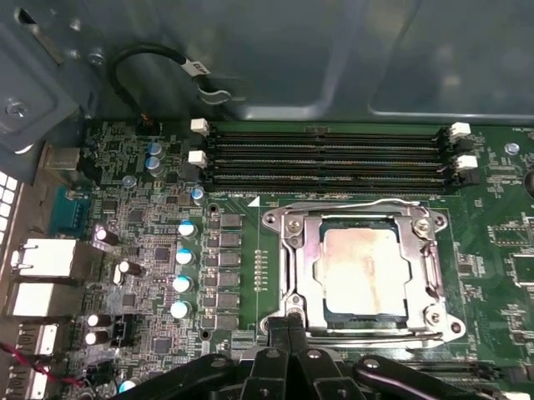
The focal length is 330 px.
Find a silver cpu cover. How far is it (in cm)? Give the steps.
Position in the image: (360, 262)
Edge pixels: (362, 203), (362, 347)
Size in the image = 347 - 203 = 144 px
Real size ≈ 7.4 cm
Depth = focal length × real size / size in the image = 330 × 7.4 / 144 = 17.0 cm
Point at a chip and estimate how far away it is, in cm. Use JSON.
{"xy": [162, 345], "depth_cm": 16.3}
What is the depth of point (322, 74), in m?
0.169
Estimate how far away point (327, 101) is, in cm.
18.9
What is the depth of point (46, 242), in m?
0.149
